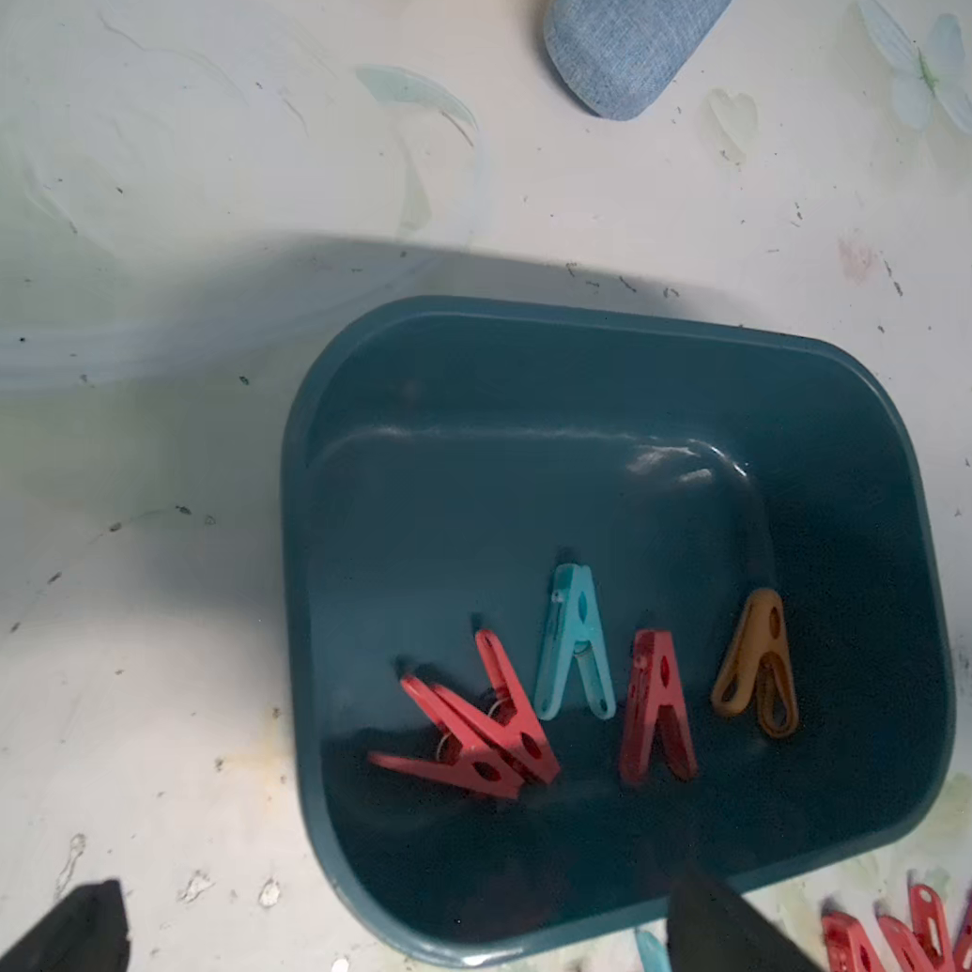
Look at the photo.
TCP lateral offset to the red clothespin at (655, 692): right 103 millimetres
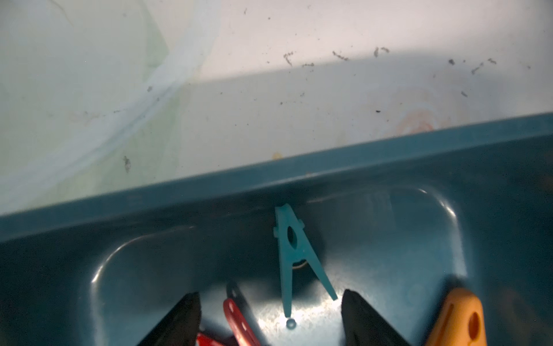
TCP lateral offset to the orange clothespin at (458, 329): right 101 millimetres
